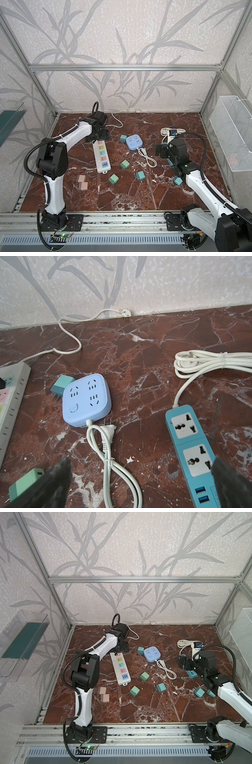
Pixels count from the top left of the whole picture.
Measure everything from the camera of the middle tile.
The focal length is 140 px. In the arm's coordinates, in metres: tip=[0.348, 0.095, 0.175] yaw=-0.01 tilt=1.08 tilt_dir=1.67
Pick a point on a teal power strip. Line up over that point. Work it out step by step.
Teal power strip: pixel (186, 428)
Spot straight below the gripper: (159, 478)
Gap right in the image ≈ 0.050 m
Gap up in the image ≈ 0.062 m
Image right, in the arm's axes = (cos(yaw), sin(yaw)) = (cos(-0.01), sin(-0.01)) = (1.000, -0.010)
Image up, in the arm's axes = (-sin(yaw), cos(yaw)) = (0.010, 1.000)
Move = gap right × image right + gap up × image up = 0.050 × (1.000, -0.010) + 0.062 × (0.010, 1.000) = (0.051, 0.061) m
Target = tip + move = (0.348, 0.095) + (0.051, 0.061) = (0.399, 0.156) m
Distance to move = √(0.051² + 0.061²) = 0.080 m
Already lined up (within 0.02 m)? 0.080 ≥ 0.02, so no
